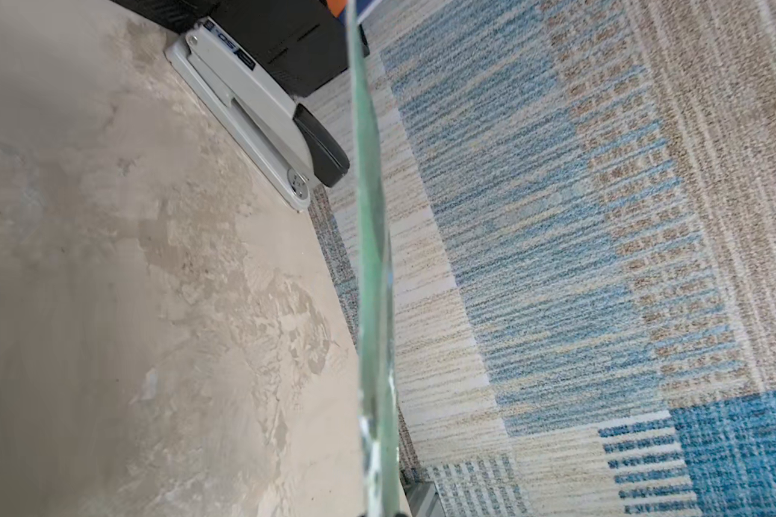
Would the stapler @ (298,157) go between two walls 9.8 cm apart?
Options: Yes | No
Yes
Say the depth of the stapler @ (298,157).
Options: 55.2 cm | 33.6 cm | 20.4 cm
33.6 cm
